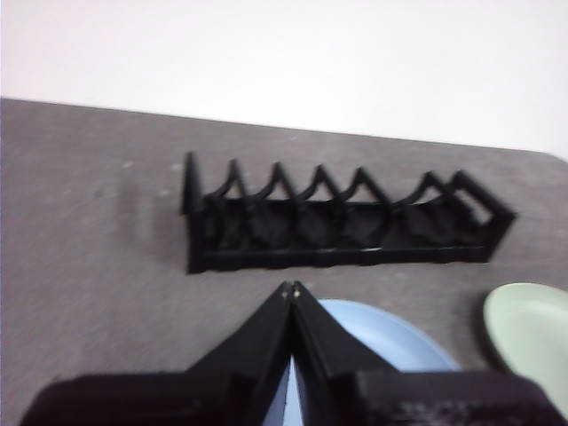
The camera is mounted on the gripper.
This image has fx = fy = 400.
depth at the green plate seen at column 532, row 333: 17.3 inches.
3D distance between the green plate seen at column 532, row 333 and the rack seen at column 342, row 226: 9.3 inches.
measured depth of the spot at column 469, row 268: 20.6 inches.
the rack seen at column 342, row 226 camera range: 17.5 inches.
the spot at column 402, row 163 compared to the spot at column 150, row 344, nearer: The spot at column 150, row 344.
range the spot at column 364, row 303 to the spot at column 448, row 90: 24.6 inches.
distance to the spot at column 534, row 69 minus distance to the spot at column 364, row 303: 18.6 inches.
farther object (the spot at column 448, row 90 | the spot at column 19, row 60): The spot at column 448, row 90.
